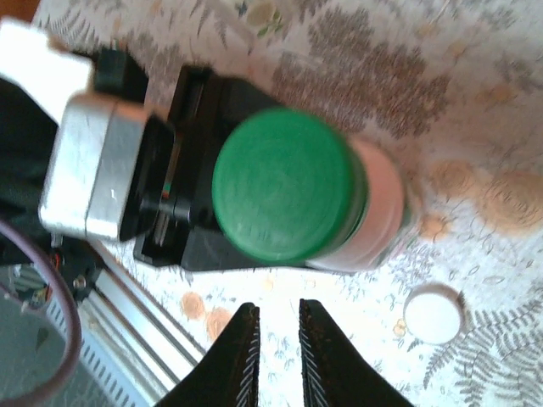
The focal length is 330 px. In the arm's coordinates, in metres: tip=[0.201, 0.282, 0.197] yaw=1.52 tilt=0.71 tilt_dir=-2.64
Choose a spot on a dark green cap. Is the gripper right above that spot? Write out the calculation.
Dark green cap: pixel (284, 186)
Spot straight below the gripper: (373, 270)
Gap right in the picture ≈ 0.010 m (as if seen from straight overhead; perspective puts the point's pixel left of the landing spot)
Gap up in the picture ≈ 0.035 m
Picture right, in the arm's axes = (cos(yaw), sin(yaw)) = (cos(1.52), sin(1.52)) = (0.051, 0.999)
Picture up, in the arm's axes = (-sin(yaw), cos(yaw)) = (-0.999, 0.051)
Move = gap right × picture right + gap up × picture up = 0.010 × (0.051, 0.999) + 0.035 × (-0.999, 0.051) = (-0.034, 0.012) m
Target = tip + move = (0.201, 0.282) + (-0.034, 0.012) = (0.167, 0.294) m
Length of the move = √((-0.034)² + 0.012²) = 0.036 m
Lined up (within 0.02 m)? 0.036 ≥ 0.02, so no
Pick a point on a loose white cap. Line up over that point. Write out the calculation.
Loose white cap: pixel (433, 314)
Spot straight below the gripper: (373, 270)
Gap right in the picture ≈ 0.043 m
Gap up in the picture ≈ -0.030 m
Picture right, in the arm's axes = (cos(yaw), sin(yaw)) = (cos(1.52), sin(1.52)) = (0.051, 0.999)
Picture up, in the arm's axes = (-sin(yaw), cos(yaw)) = (-0.999, 0.051)
Move = gap right × picture right + gap up × picture up = 0.043 × (0.051, 0.999) + (-0.030) × (-0.999, 0.051) = (0.032, 0.041) m
Target = tip + move = (0.201, 0.282) + (0.032, 0.041) = (0.233, 0.323) m
Length of the move = √(0.032² + 0.041²) = 0.052 m
Lined up to begin with (within 0.02 m)? 0.052 ≥ 0.02, so no
